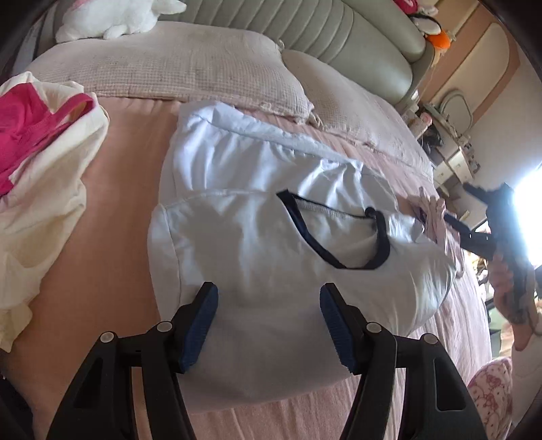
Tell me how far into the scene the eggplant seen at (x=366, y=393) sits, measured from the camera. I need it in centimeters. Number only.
not in the image
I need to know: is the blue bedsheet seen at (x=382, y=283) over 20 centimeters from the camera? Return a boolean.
not in this picture
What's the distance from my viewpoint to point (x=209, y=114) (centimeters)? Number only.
20.6
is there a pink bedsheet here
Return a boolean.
true
